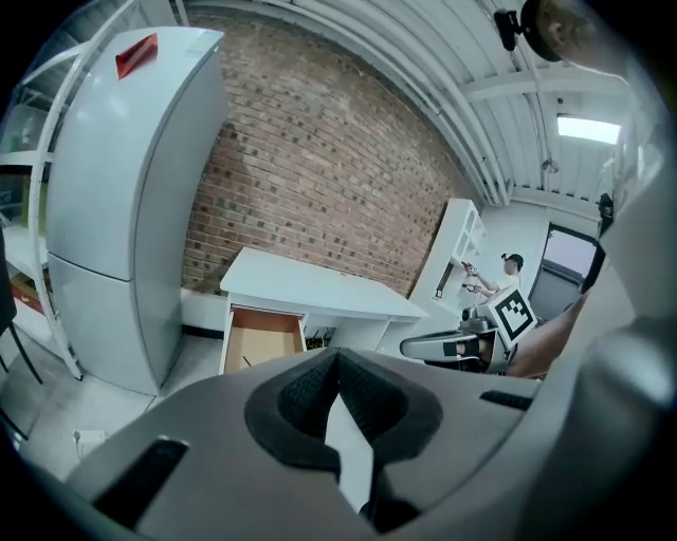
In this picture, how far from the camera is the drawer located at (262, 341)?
About 24.4 in
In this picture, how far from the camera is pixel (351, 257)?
About 52.4 in
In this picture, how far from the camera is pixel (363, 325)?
About 43.0 in
